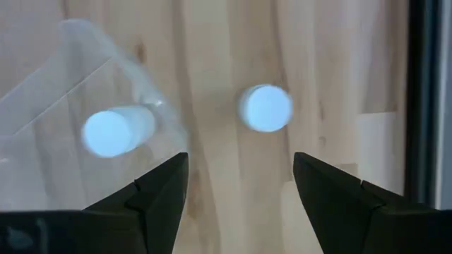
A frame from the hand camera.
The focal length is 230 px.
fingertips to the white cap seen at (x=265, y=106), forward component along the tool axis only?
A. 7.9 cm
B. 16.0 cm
A
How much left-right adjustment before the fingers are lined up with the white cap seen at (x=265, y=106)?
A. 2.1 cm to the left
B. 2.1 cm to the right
B
